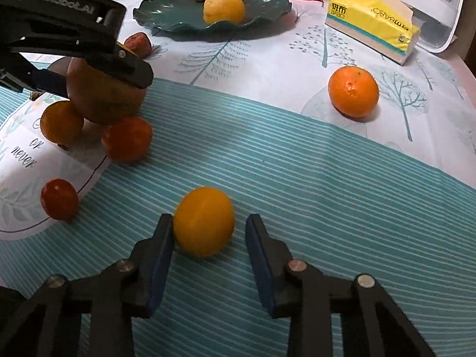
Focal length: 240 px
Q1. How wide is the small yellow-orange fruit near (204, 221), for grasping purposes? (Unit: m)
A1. 0.030 meters wide.

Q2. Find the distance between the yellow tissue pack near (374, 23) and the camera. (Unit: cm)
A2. It's roughly 22.1 centimeters from the lens.

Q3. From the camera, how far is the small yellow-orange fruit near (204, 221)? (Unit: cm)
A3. Its depth is about 10.5 centimeters.

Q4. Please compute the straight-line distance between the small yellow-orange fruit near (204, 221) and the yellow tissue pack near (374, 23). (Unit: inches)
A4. The distance is about 12.8 inches.

